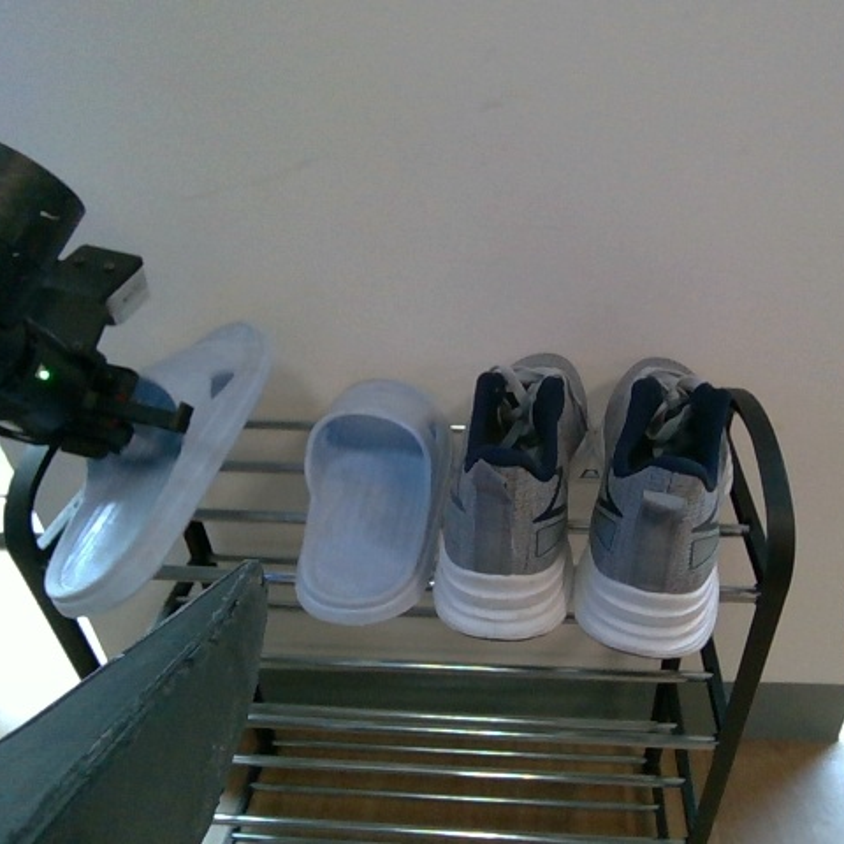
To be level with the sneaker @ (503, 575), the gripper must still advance 23.3 cm.
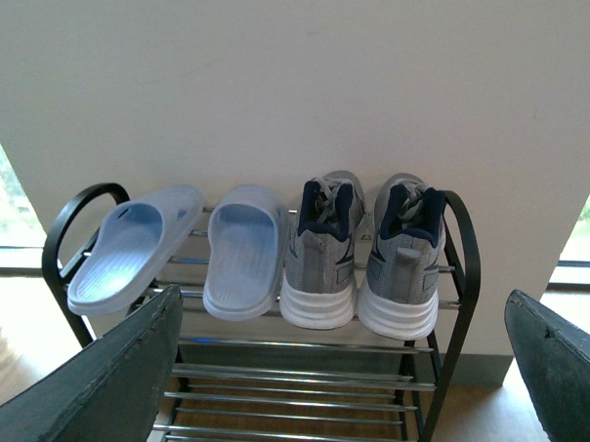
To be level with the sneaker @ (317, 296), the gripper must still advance 22.7 cm.
